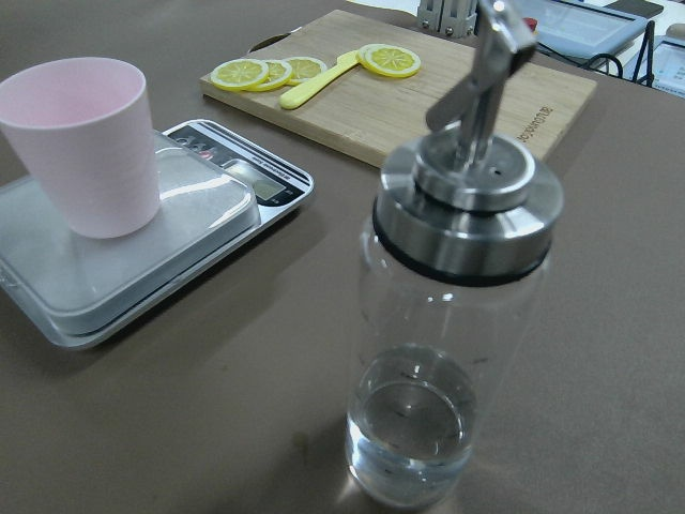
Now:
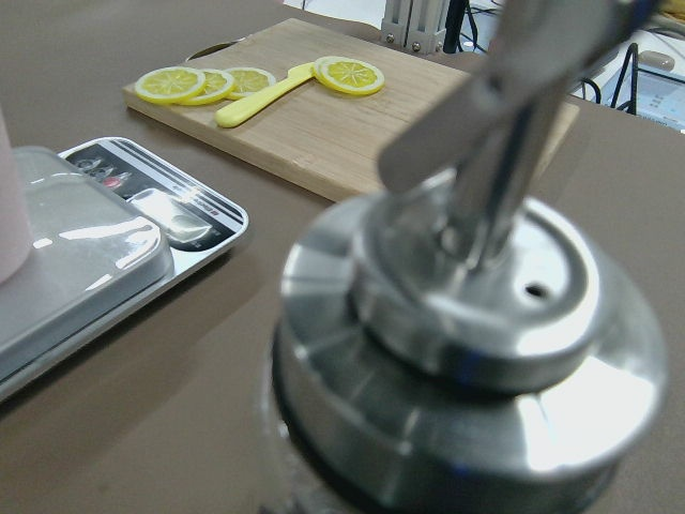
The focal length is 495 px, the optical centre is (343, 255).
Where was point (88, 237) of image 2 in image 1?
[198, 194]
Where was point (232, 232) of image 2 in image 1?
[302, 192]
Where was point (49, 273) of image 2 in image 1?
[175, 220]
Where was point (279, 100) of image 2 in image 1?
[331, 84]
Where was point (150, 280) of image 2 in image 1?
[245, 226]
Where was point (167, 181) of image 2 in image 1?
[247, 153]
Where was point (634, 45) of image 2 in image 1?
[651, 23]
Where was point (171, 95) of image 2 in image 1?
[241, 83]
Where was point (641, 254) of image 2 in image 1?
[642, 206]
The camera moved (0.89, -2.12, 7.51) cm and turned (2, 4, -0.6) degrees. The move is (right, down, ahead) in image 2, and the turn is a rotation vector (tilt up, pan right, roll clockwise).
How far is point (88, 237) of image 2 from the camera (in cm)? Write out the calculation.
Same point in image 1: (198, 194)
Lens distortion: small
With the camera's turn undone = (198, 194) rotated by (-2, -4, 0.6) degrees = (161, 209)
Disparity in x = 161 - 88 = 73 px
Pixels from centre = 161 - 343 = -182 px
Depth = (focal length · move right - pixels from centre · move ahead) / disparity = (495 · 0.89 - (-182) · 7.51) / 73 = (440.55 - (-1366.82)) / 73 = 1807.37 / 73 = 24.8 cm
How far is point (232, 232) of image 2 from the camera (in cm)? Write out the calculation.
Same point in image 1: (302, 192)
Lens distortion: small
With the camera's turn undone = (302, 192) rotated by (-2, -4, 0.6) degrees = (268, 208)
Disparity in x = 268 - 232 = 36 px
Pixels from centre = 268 - 343 = -75 px
Depth = (focal length · move right - pixels from centre · move ahead) / disparity = (495 · 0.89 - (-75) · 7.51) / 36 = (440.55 - (-563.25)) / 36 = 1003.8 / 36 = 27.9 cm
